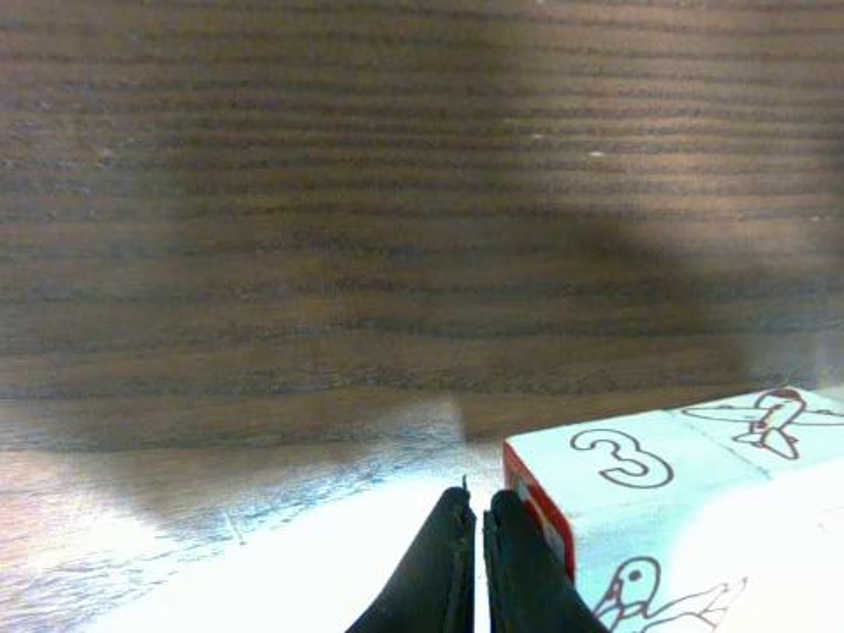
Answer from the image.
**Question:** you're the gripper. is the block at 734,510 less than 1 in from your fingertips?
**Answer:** no

